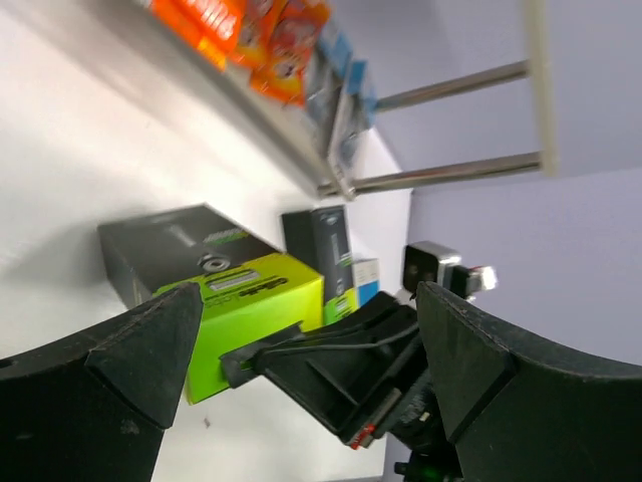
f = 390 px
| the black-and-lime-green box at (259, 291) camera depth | 239 mm. |
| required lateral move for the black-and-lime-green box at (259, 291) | Left. |
